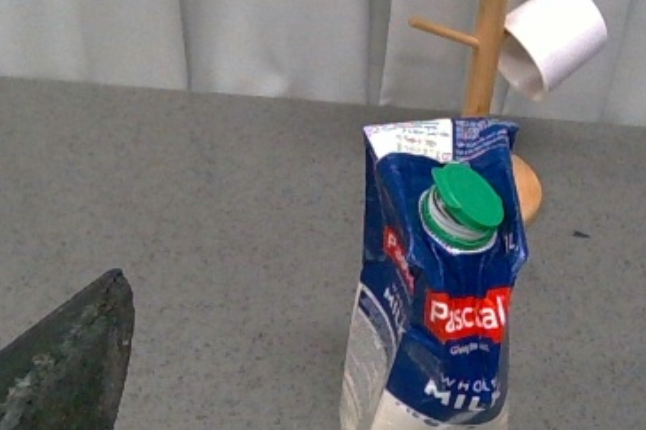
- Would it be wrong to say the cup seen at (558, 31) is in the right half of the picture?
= no
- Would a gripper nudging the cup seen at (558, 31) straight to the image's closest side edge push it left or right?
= right
